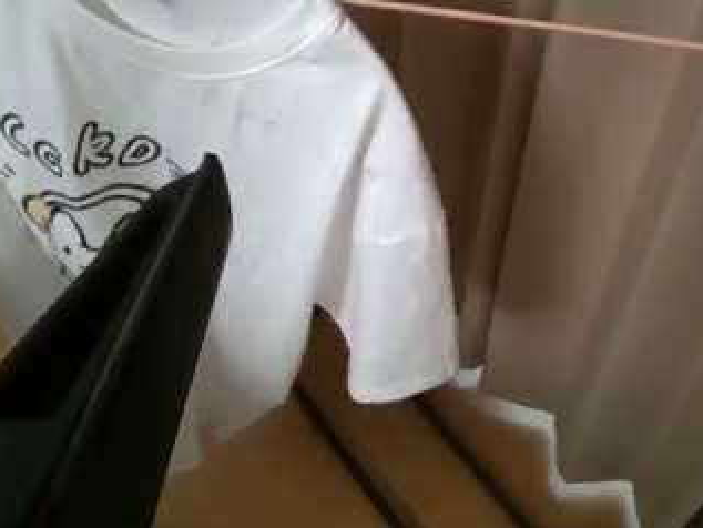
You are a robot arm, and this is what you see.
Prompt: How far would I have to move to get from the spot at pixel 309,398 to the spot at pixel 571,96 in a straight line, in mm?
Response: 766

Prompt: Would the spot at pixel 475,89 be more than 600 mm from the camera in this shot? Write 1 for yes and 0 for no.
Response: 1

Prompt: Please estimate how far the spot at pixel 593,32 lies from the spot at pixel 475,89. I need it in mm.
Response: 305

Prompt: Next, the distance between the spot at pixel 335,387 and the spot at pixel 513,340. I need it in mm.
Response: 363

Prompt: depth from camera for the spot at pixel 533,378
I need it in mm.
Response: 1150

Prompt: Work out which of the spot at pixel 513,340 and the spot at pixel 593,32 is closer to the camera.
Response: spot at pixel 593,32

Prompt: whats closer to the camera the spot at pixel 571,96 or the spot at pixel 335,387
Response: spot at pixel 571,96

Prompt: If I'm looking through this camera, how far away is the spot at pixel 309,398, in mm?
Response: 1295

